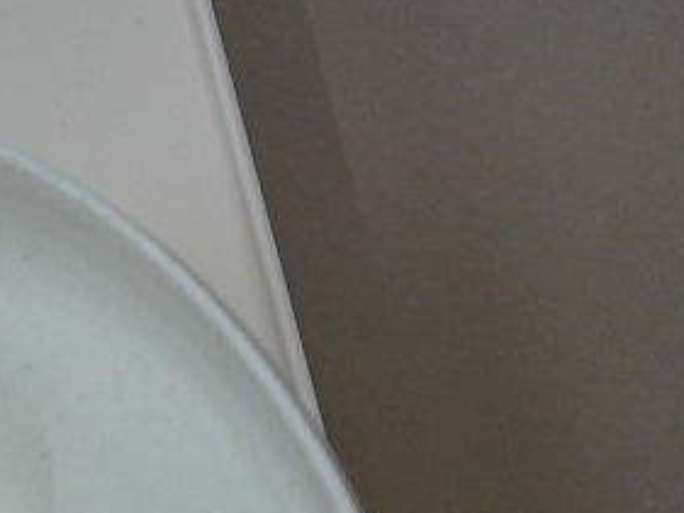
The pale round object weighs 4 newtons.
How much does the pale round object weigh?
It weighs 4 newtons.
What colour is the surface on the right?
Dark greyish brown
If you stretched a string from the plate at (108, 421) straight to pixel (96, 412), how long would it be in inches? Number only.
0.1
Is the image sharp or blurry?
Somewhat blurry and grainy
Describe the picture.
A pale round dish-like object with a curved rim sits at the lower left, over a light straight-edged panel beside a plain brownish surface.
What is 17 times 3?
51
